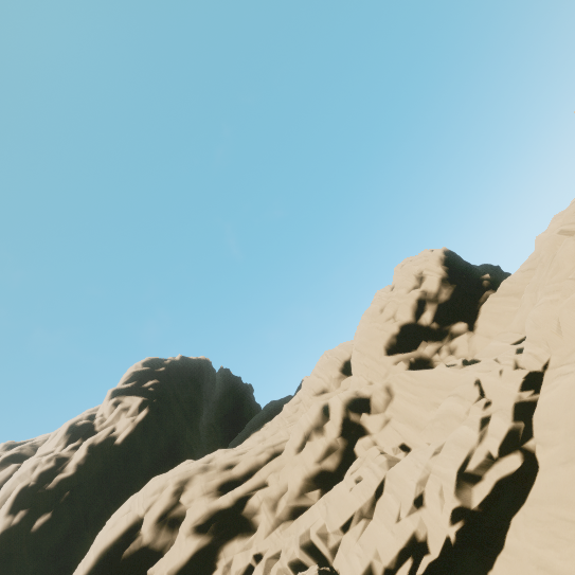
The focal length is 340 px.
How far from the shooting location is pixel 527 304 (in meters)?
19.7

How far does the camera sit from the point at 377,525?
49.6ft

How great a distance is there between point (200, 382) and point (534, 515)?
56.7 metres

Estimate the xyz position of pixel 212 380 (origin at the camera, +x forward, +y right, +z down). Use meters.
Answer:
(67.10, -14.82, 18.49)

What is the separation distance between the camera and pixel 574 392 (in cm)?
1092

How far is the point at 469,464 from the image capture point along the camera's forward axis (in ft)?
41.9

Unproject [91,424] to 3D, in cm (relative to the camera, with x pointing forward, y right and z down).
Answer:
(4897, -2808, 1966)

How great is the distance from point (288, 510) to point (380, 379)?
1043 cm

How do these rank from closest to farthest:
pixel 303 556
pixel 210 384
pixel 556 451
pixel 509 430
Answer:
pixel 556 451 → pixel 509 430 → pixel 303 556 → pixel 210 384

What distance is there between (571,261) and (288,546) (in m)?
19.4

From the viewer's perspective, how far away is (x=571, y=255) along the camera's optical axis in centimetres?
1359

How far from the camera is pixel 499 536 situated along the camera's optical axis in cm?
1227

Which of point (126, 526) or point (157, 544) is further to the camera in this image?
point (126, 526)

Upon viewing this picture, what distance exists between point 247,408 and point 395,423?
49906 mm

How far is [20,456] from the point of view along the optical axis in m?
55.6

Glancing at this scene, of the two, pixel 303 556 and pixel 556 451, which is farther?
pixel 303 556

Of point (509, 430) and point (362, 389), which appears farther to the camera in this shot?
point (362, 389)

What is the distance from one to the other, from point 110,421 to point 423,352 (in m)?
43.5

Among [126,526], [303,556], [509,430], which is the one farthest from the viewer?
[126,526]

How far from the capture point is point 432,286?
29018 millimetres

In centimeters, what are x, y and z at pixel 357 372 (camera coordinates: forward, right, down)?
(2719, 562, 685)

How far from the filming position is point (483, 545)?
1286 centimetres

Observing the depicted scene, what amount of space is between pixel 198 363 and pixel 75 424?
20632mm
